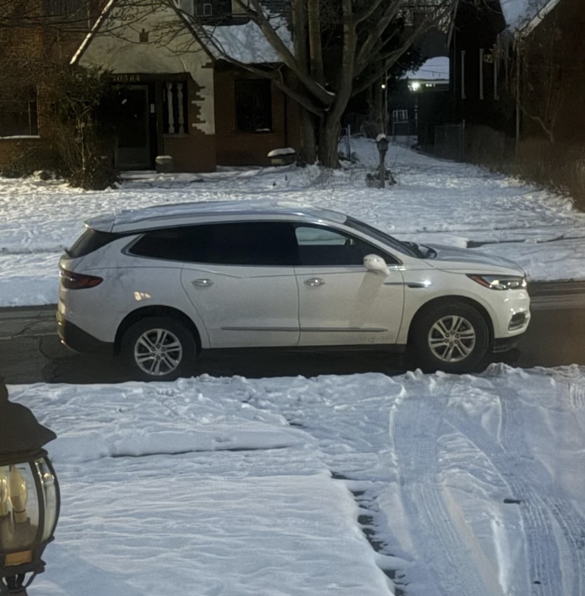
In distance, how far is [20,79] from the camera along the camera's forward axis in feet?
70.2

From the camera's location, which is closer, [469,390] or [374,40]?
[469,390]

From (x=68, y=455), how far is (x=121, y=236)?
2966 mm

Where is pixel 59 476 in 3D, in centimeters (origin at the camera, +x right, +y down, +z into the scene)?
(-144, 111, 621)

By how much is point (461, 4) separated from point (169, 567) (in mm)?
39078

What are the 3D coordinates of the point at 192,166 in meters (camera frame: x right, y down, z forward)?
(-3.10, -4.09, 31.11)

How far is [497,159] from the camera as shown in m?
32.3

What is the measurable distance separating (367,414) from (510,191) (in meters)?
18.1

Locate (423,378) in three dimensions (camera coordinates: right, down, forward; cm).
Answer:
(109, 67, 834)

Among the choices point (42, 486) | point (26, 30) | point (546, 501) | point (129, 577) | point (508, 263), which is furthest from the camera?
point (26, 30)

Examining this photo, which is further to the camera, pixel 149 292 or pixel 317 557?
pixel 149 292

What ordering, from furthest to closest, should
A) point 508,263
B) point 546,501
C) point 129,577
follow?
point 508,263, point 546,501, point 129,577

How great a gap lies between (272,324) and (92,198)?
49.4ft

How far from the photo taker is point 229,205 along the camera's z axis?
382 inches

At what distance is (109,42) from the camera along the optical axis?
95.3 ft

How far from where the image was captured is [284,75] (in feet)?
105

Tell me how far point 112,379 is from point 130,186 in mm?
17763

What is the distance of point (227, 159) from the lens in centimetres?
3334

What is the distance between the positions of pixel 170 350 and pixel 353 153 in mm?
28088

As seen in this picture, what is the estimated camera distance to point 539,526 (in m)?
5.41

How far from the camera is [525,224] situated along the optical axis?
19078 mm

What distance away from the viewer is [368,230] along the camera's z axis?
9.30m

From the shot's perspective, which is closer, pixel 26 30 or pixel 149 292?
pixel 149 292
